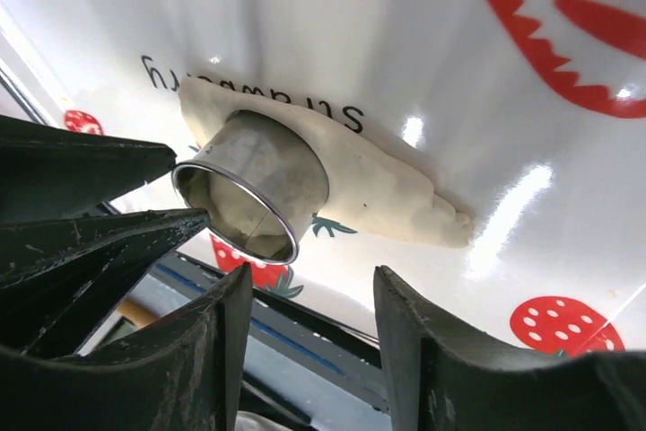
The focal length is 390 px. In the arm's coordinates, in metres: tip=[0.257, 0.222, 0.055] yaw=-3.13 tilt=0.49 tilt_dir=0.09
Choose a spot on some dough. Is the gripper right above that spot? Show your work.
Dough: pixel (386, 202)
Spot straight below the gripper: (353, 209)
Error right in the image ≈ 0.014 m
Error up in the image ≈ 0.014 m
Image right, in the arm's axes = (cos(yaw), sin(yaw)) = (cos(-3.13), sin(-3.13)) = (-1.000, -0.012)
Image up, in the arm's axes = (-sin(yaw), cos(yaw)) = (0.012, -1.000)
Move = error right * image right + error up * image up = 0.014 * (-1.000, -0.012) + 0.014 * (0.012, -1.000) = (-0.014, -0.014) m
Target = tip + move = (0.257, 0.222) + (-0.014, -0.014) = (0.243, 0.208) m
Distance to move = sqrt((-0.014)^2 + (-0.014)^2) = 0.01980 m
Lined up (within 0.02 m)? 0.01980 < 0.02, so yes
